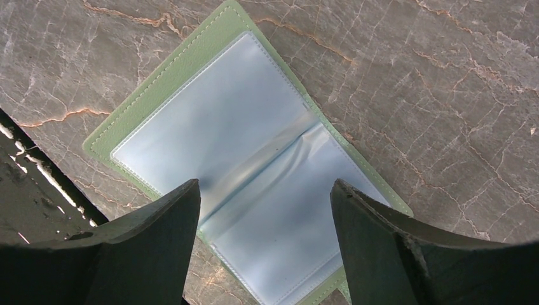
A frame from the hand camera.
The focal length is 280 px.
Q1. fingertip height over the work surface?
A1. 0.016m

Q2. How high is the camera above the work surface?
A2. 0.164m

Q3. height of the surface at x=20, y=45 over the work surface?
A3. 0.000m

